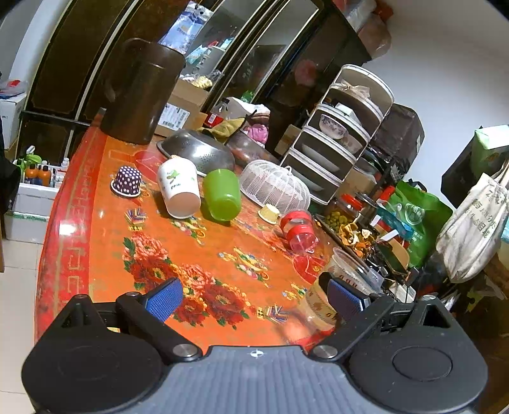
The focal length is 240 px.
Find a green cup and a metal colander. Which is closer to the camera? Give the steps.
Green cup: pixel (223, 194), depth ≈ 39.6 cm
Metal colander: pixel (197, 151), depth ≈ 57.9 cm
Comparison: 39.6 < 57.9
Closer: green cup
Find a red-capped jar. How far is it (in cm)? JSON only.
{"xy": [299, 229], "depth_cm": 47.3}
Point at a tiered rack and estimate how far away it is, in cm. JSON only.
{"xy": [344, 134], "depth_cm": 73.1}
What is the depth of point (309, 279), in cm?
43.3
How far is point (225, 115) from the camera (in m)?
0.816
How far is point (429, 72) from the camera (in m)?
1.143
